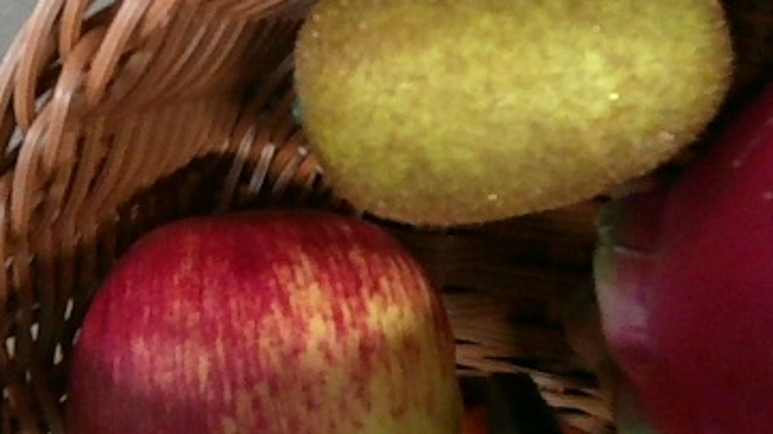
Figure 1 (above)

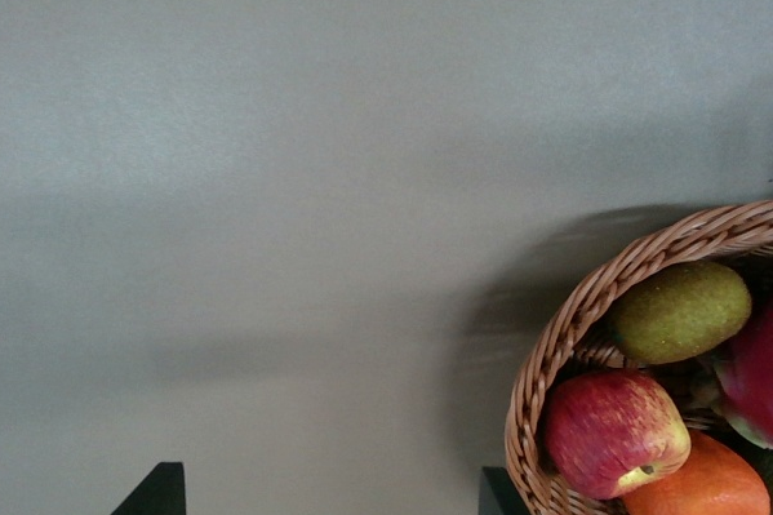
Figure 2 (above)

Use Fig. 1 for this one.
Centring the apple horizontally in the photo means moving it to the right.
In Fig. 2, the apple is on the right.
